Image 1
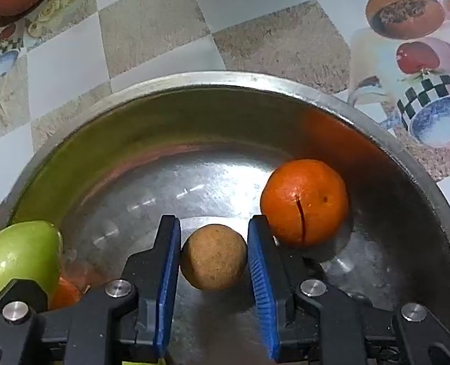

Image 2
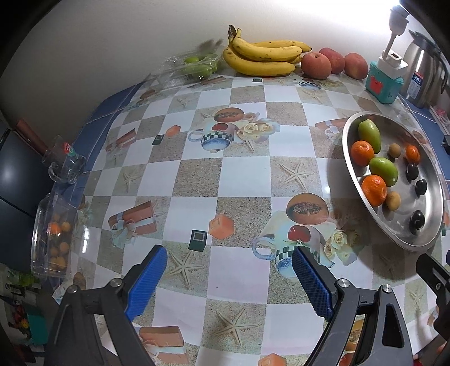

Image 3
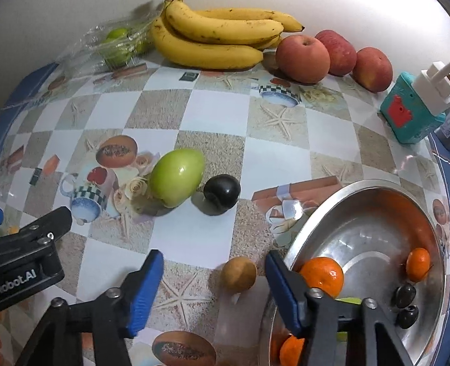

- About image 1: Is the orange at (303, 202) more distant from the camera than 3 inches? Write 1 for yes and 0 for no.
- 1
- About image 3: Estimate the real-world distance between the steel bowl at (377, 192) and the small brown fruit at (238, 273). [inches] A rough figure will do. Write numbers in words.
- six inches
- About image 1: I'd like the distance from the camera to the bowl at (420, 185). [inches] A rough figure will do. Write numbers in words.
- five inches
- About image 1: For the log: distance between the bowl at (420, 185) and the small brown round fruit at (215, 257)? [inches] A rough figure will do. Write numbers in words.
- three inches
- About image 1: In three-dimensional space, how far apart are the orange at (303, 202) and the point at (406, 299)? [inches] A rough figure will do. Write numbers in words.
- three inches
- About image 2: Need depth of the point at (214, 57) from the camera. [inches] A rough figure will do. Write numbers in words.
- twelve inches
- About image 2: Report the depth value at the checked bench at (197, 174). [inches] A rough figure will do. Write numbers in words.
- nine inches
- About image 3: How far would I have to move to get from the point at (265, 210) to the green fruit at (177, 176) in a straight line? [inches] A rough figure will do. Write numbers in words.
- three inches
